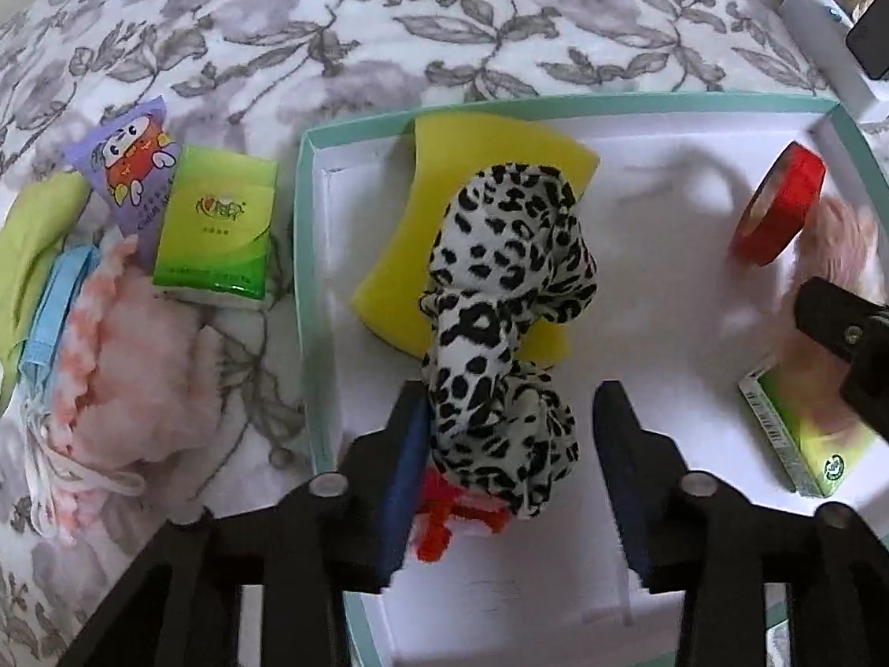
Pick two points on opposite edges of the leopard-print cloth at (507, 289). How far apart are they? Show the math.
Physical size ≈ 8.9 cm
Edges: (486, 499), (521, 163)
Size in the image = √((521 - 486)² + (499 - 163)²) = 338 px
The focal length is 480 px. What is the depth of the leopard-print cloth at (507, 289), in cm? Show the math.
Distance = focal length · physical size / size in the image = 480 · 8.9 / 338 = 12.6 cm
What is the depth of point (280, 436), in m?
0.17
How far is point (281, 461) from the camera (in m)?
0.16
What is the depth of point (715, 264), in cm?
20.9
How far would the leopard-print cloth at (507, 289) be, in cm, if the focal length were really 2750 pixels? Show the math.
Distance = focal length · physical size / size in the image = 2750 · 8.9 / 338 = 72.4 cm
